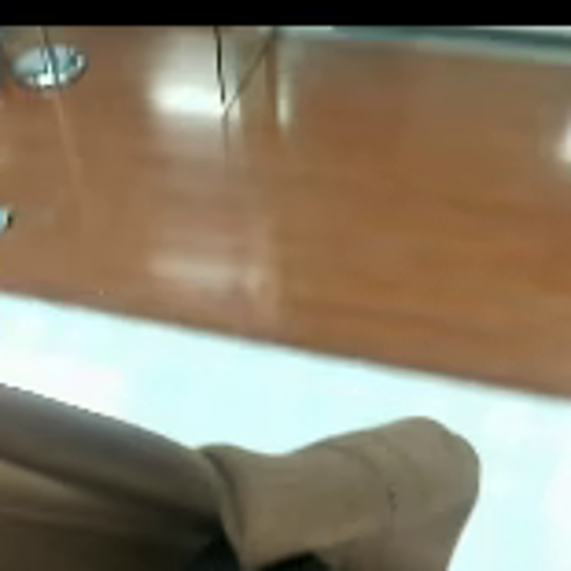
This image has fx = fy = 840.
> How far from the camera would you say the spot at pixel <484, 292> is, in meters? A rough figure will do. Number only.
0.99
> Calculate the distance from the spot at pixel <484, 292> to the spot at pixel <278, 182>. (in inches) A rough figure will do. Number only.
13
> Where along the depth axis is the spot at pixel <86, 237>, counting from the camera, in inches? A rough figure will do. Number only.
42
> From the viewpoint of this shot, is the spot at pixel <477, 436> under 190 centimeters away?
Yes.
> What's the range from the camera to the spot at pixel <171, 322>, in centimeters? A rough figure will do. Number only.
96
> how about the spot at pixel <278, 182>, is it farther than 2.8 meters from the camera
No.
